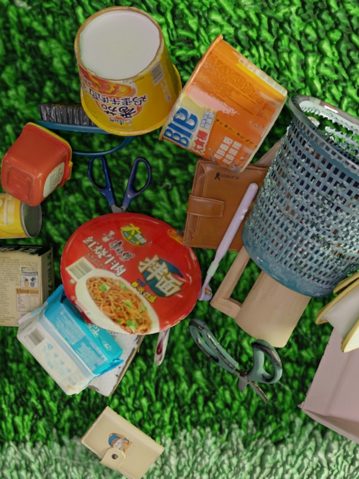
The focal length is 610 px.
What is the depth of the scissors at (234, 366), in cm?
87.4
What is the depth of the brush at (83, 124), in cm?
85.4
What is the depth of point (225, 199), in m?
0.835
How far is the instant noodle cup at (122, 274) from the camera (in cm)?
84.6
